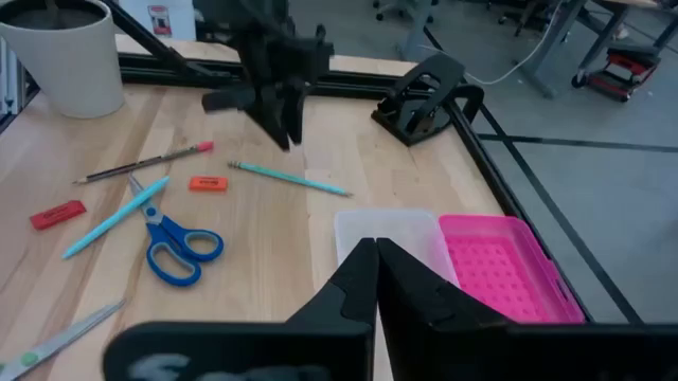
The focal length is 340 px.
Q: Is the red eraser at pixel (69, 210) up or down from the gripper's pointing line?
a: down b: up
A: a: down
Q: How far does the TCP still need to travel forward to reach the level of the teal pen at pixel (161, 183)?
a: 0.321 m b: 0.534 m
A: a: 0.321 m
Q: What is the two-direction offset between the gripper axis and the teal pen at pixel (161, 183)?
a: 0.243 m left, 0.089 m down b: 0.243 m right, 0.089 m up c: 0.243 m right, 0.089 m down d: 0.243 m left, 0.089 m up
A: a: 0.243 m left, 0.089 m down
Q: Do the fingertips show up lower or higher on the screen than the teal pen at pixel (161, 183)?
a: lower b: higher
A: a: lower
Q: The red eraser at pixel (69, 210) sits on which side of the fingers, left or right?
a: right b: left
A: b: left
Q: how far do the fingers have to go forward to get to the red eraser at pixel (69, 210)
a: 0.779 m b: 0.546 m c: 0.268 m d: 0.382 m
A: c: 0.268 m
